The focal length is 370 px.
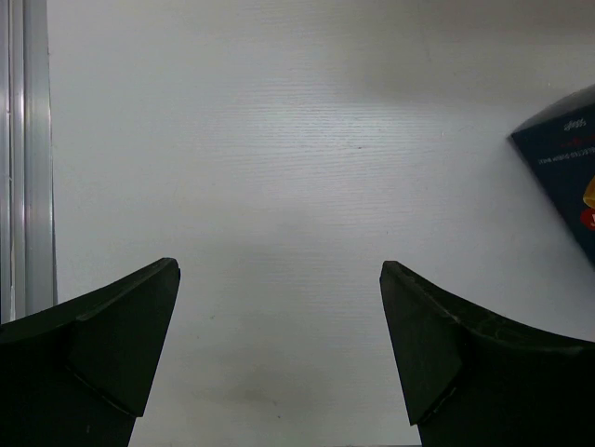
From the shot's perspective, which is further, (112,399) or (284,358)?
(284,358)

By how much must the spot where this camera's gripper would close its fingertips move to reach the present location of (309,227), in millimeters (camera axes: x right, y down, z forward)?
(23, -16, 207)

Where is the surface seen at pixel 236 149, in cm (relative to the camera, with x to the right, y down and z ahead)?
(-5.3, -7.6, 35.7)

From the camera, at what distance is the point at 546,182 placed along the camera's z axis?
0.34 meters

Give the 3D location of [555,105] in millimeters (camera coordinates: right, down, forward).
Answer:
(248, -113, 338)

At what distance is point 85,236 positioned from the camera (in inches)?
14.20

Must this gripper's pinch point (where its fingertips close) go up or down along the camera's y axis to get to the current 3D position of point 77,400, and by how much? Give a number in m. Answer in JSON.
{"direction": "down", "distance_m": 0.023}

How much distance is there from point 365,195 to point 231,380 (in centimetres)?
22.5

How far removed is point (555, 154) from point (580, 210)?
0.185ft

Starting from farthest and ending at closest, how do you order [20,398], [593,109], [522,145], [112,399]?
[522,145], [593,109], [112,399], [20,398]

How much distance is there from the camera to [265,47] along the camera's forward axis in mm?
355

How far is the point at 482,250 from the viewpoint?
1.163ft

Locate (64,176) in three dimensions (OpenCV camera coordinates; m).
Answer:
(-0.225, -0.050, 0.360)

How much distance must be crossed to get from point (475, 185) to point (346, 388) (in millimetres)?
236

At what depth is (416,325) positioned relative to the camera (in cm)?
10.7

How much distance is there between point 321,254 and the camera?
0.36 meters

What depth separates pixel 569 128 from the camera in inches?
11.06

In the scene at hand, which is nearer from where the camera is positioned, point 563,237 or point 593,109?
point 593,109

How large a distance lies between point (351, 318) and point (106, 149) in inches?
11.58

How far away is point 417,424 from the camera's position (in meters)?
0.10

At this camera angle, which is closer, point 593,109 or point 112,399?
point 112,399

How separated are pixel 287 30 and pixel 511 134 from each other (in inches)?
9.43

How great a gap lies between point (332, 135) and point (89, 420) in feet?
1.03

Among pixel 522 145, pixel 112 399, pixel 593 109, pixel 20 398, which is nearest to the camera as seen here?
pixel 20 398

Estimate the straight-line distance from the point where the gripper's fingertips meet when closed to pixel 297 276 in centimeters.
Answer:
21.1

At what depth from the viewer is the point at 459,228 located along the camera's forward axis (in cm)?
35.4

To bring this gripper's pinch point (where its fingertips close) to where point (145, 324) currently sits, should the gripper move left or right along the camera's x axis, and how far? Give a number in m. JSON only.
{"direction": "left", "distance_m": 0.042}
